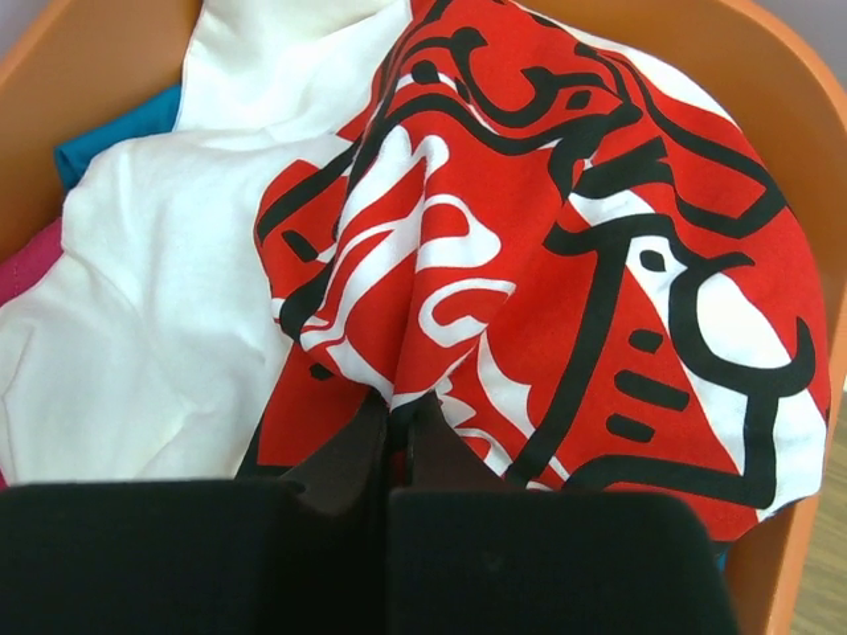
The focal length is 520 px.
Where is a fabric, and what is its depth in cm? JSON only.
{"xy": [543, 237], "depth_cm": 12.4}
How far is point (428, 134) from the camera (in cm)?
12.2
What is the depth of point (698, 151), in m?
0.16
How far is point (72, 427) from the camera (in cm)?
15.0
